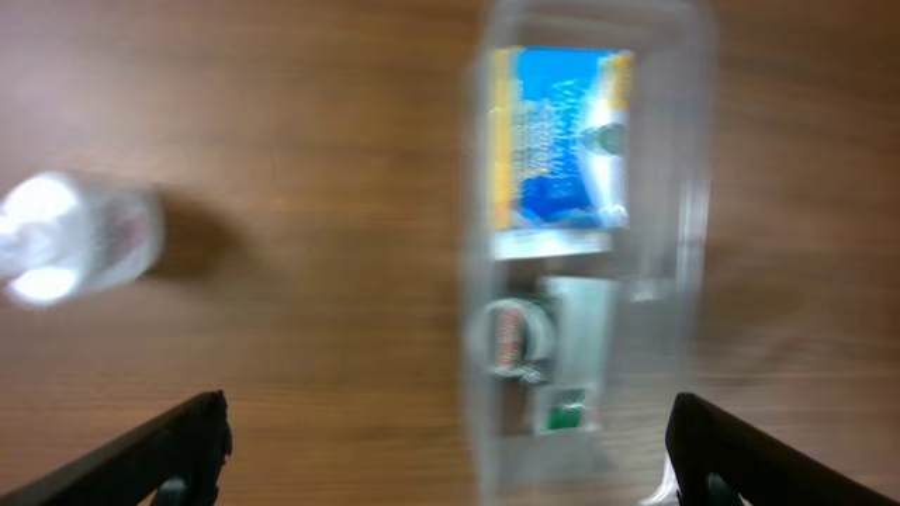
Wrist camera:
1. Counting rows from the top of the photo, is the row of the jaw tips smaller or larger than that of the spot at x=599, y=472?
The row number is smaller for the jaw tips.
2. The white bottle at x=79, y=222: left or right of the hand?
Left, I think.
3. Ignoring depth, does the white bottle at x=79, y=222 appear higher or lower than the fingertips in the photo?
The white bottle at x=79, y=222 is higher in the photo.
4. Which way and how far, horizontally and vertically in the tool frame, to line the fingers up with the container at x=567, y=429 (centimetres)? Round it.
Go 9 cm to the right and 21 cm down.
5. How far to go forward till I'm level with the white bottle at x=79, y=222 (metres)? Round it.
Looks like 0.13 m.
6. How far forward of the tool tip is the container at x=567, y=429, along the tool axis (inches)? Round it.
Still 7 in.
